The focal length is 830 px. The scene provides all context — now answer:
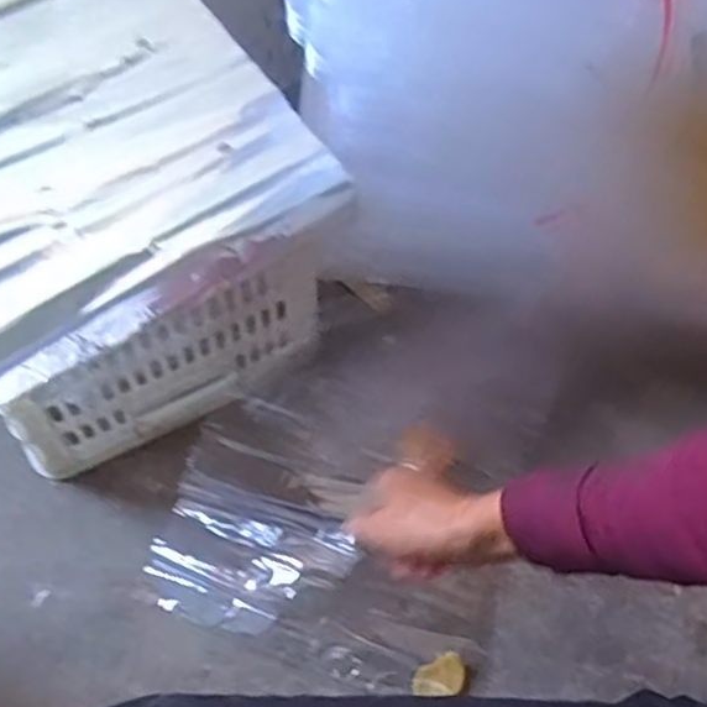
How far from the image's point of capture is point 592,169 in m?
0.80

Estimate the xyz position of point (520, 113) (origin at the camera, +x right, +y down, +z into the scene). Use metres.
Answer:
(0.147, -0.207, 0.761)

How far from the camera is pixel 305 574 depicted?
80.4cm

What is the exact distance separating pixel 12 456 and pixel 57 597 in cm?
15.9

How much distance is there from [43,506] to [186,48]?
1.555 feet

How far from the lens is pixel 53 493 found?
86.5 cm

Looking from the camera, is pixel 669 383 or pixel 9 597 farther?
pixel 669 383

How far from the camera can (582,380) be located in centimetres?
92.1

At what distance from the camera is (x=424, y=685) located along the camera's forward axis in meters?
0.77

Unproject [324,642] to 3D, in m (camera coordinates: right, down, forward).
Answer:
(-0.028, 0.281, 0.785)

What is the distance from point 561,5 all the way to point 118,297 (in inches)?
16.45

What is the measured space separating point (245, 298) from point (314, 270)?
9.2 cm

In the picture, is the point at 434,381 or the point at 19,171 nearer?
the point at 19,171

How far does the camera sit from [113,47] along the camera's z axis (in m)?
0.81

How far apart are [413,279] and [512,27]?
0.877 ft

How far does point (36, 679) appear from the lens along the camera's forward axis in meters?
0.79

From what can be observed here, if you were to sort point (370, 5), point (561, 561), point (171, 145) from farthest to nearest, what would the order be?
point (171, 145) → point (370, 5) → point (561, 561)

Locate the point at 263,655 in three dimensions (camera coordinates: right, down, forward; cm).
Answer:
(-8.8, 29.6, 78.9)

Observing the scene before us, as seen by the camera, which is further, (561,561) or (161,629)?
(161,629)

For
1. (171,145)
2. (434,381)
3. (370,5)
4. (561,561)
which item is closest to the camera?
(561,561)

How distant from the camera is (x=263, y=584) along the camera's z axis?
795mm

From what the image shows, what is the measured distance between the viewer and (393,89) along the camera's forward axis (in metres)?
0.74

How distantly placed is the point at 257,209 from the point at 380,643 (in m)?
0.42
